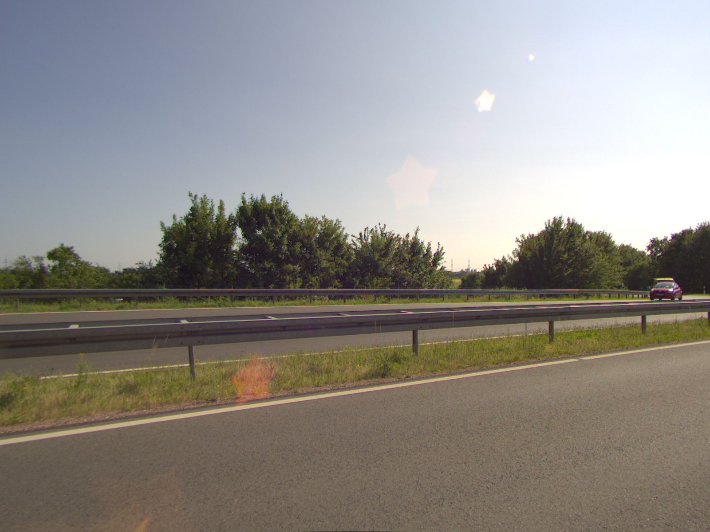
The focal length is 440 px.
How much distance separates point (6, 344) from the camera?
483cm

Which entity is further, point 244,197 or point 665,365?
point 244,197

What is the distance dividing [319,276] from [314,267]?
0.59 m

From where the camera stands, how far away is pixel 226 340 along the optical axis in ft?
19.5

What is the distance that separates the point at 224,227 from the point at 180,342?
736 inches

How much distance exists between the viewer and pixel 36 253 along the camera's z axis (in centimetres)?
2060

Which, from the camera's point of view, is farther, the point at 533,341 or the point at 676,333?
the point at 676,333

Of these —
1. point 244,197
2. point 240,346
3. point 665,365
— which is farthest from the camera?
point 244,197

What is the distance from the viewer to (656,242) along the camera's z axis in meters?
75.5

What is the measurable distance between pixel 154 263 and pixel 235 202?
213 inches

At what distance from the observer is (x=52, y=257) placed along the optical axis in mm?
20601

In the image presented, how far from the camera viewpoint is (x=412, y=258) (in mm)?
31331

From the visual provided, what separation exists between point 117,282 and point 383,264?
15.7 m

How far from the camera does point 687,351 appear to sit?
8490 mm

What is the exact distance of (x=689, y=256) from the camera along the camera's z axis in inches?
2585

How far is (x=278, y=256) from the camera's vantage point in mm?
26384

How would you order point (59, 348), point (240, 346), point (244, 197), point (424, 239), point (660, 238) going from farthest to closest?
point (660, 238) > point (424, 239) > point (244, 197) > point (240, 346) > point (59, 348)

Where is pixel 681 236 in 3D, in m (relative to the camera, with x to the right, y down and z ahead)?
(50.39, -4.33, 67.53)

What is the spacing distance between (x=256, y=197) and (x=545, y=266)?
83.5ft

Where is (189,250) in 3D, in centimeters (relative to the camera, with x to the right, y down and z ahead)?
(-846, -76, 2230)

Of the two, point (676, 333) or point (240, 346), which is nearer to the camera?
point (240, 346)

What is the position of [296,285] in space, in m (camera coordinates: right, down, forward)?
(-3.29, 1.03, 24.21)

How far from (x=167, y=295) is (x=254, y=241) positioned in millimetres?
5375
